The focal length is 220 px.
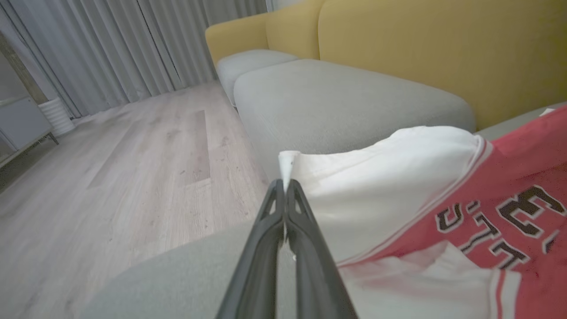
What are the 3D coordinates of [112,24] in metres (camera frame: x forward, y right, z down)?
(2.516, -2.086, -1.763)

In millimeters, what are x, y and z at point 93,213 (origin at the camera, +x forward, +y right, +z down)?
(1002, -910, 214)

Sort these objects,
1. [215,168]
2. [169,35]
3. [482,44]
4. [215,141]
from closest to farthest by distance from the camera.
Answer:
[482,44] < [215,168] < [215,141] < [169,35]

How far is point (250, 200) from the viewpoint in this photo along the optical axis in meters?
0.896

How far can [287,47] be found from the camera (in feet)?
6.043

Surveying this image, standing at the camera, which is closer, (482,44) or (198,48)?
(482,44)

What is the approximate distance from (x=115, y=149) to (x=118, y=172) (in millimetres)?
439

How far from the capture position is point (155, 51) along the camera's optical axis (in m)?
2.782

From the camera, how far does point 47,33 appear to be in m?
2.329

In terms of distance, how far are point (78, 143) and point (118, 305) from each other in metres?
2.413

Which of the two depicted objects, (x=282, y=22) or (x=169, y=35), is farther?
(x=169, y=35)

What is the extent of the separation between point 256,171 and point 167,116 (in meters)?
1.521

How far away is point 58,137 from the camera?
7.268 ft

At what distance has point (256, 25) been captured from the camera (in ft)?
7.470

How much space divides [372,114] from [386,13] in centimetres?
57.2

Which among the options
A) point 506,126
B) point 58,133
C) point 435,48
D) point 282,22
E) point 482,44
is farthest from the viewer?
point 58,133

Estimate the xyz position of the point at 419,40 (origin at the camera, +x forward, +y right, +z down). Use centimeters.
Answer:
(71.8, 46.5, -43.9)

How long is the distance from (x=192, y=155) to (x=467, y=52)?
132.6 centimetres

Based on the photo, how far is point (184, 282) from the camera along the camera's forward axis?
250mm

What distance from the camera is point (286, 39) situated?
5.930 feet

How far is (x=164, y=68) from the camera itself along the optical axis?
2906mm

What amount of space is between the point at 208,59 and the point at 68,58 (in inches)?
66.40

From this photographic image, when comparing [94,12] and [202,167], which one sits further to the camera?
[94,12]
